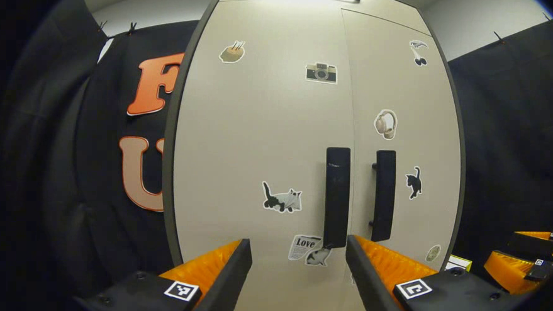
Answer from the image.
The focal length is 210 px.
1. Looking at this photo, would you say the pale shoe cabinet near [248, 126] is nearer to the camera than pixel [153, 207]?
yes
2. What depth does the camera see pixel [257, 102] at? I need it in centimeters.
~26.2 centimeters
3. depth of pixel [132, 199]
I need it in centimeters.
~64.4 centimeters
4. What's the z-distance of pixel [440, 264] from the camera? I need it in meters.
~0.251 meters
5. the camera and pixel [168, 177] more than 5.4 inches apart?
yes
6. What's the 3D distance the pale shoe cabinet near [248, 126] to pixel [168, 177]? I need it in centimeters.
~13.8 centimeters
